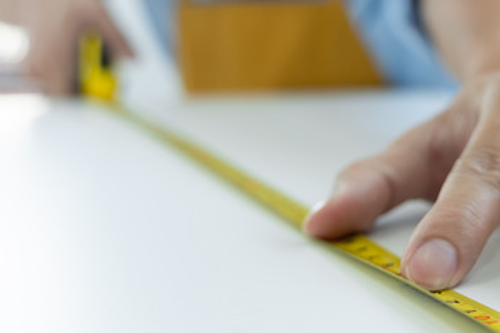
> Let me know the depth of the mustard apron. Tell me briefly.
About 1.28 m.
> Let me know the depth of the yellow tape measure at 96,70. Tell me briefly.
About 1.23 m.
> Let me know the depth of the point at 425,152. Tell me briefly.
About 0.57 m.
> Let me know the depth of the point at 459,256. Tell me briefly.
About 0.47 m.
